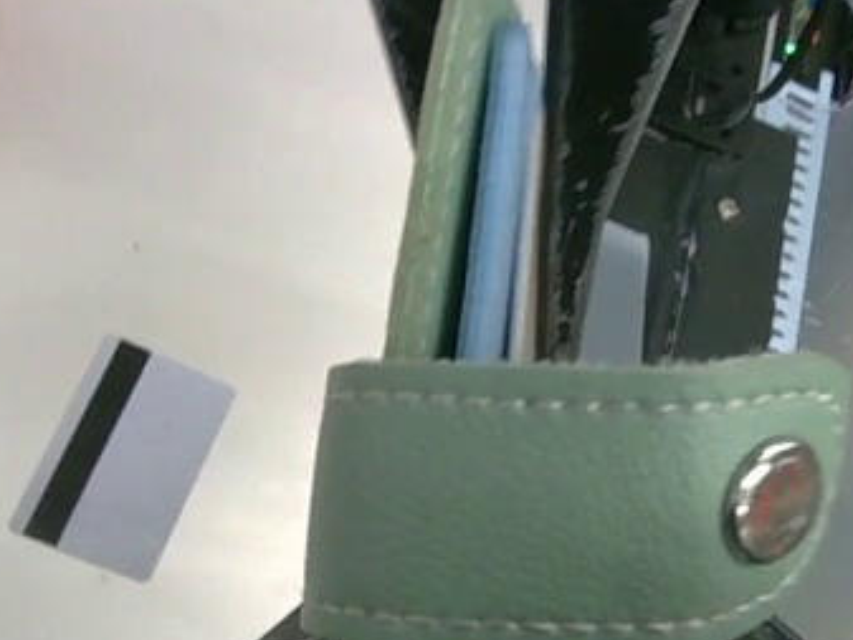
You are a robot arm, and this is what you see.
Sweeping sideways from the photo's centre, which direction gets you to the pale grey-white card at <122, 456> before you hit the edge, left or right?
left
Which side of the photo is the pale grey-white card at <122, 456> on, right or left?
left
